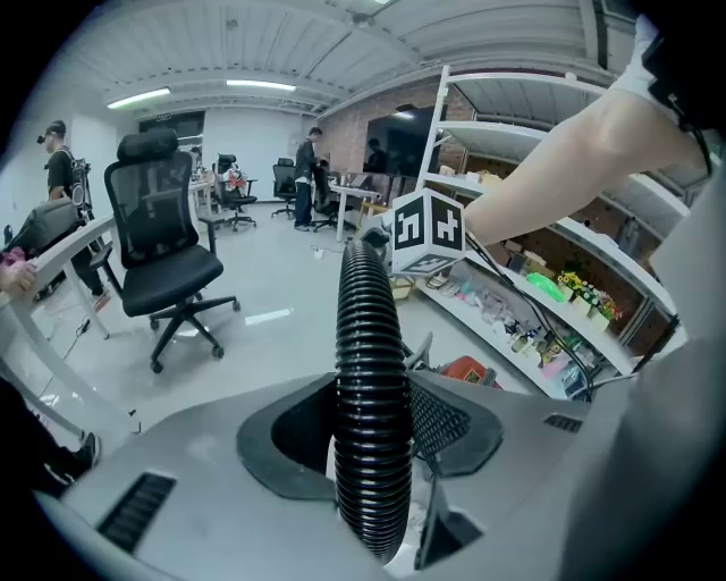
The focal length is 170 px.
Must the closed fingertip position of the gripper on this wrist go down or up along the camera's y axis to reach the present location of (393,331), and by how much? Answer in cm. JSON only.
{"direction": "up", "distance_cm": 2.8}

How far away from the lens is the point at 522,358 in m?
0.853

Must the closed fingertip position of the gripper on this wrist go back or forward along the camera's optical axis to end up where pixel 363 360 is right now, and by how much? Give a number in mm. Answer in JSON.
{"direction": "back", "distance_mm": 21}

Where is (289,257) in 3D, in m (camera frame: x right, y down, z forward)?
(-0.857, -0.362, 1.785)

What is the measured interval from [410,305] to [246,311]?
49.43 inches

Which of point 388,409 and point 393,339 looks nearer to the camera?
point 388,409

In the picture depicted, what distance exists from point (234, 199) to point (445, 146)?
9.762 ft

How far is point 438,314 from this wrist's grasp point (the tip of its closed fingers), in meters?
1.432

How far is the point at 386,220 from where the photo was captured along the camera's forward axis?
21.8 cm

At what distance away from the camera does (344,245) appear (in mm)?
2333

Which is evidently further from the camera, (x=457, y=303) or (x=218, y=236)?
(x=218, y=236)

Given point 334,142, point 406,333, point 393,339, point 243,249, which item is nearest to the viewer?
point 393,339

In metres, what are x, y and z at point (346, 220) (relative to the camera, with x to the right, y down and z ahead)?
(-0.370, -1.225, 2.908)

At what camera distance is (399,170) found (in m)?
1.617

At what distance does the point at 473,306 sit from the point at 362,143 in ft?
10.509

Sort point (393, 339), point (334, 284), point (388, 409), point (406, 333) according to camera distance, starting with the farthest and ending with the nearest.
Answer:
point (334, 284) > point (406, 333) > point (393, 339) > point (388, 409)

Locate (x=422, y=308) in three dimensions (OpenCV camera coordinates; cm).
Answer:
(47.5, 15.9, 143.8)

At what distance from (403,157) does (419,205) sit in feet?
6.262

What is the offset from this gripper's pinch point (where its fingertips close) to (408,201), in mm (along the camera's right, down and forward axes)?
(38, -152, 67)

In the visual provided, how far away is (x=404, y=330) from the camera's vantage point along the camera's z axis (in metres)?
1.183

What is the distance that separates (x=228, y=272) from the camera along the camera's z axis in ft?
4.363

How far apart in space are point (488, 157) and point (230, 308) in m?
2.480

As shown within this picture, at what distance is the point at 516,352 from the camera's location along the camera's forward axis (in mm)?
892

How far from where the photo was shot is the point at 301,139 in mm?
3674

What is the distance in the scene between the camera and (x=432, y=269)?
8.41 inches

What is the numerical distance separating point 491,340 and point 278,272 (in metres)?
1.818
